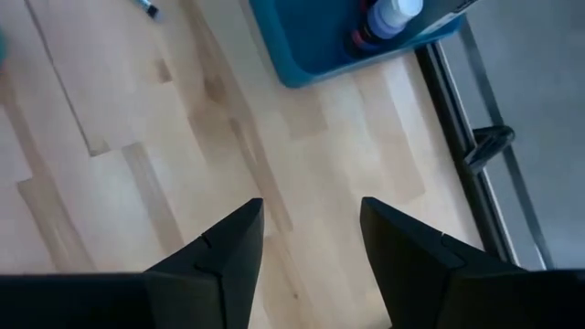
### i need the depth for the surface at column 252, row 217
Measure in centimetres. Just the number.
8.8

### Estimate the camera's range to the surface at column 90, row 277. Measure in centimetres. Just the number.
3.6

### Tell me the distance between the surface at column 292, row 61 and the surface at column 252, row 217. Measure in centimetres. Just the number.
18.2

### Estimate the real-world distance between the surface at column 379, row 143 and the surface at column 90, row 277. Measure in centimetres. Just the number.
32.5

### For the surface at column 516, row 204 and the surface at column 379, row 143, whose distance to the camera is larger?
surface at column 516, row 204

